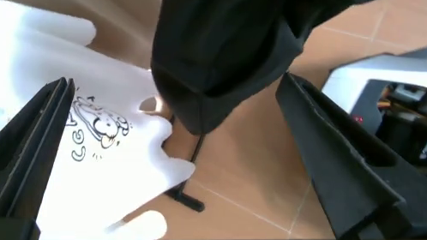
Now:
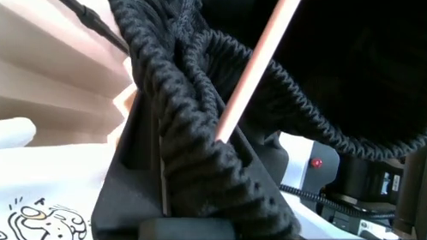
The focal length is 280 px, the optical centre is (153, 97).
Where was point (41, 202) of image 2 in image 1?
[92, 99]
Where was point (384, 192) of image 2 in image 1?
[423, 157]
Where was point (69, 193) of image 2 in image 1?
[115, 100]
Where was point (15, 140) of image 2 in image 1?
[78, 35]
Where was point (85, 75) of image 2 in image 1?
out of view
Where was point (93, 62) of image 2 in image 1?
out of view
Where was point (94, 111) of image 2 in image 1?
[141, 39]
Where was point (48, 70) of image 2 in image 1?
out of view
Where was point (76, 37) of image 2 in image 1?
out of view
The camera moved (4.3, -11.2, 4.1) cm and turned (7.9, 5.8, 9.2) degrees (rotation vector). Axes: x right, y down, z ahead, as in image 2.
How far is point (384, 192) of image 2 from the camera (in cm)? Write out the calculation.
Match in image 1: (423, 157)
Lens distortion: too large to triangulate
Depth ≈ 81.1 cm
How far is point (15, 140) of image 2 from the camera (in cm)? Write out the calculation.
Match in image 1: (78, 35)
Lens distortion: small
Without the rotation = (78, 35) rotated by (-7.9, -5.8, -9.2) degrees = (42, 88)
Disparity in y = 88 − 140 = -52 px
Pixels from centre = 88 − 97 = -9 px
Depth = (focal length × move down − pixels from centre × move ahead) / disparity = (280 × (-11.2) − (-9) × 4.1) / (-52) = (-3136 − (-36.9)) / (-52) = -3099.1 / (-52) = 59.6 cm
